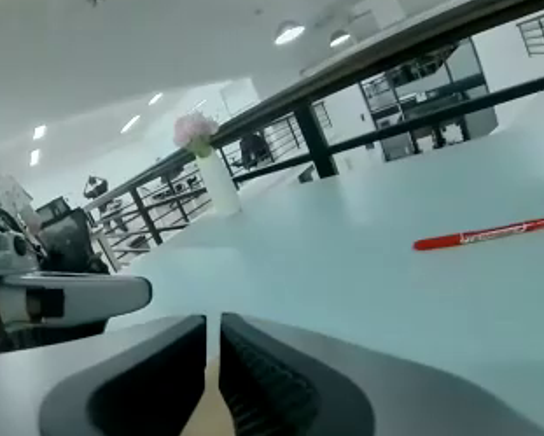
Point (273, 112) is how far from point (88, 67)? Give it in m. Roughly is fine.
Somewhere around 3.4m.

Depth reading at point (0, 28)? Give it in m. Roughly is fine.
The depth is 1.6m.

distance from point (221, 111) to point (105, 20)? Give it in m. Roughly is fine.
The distance is about 3.3m.

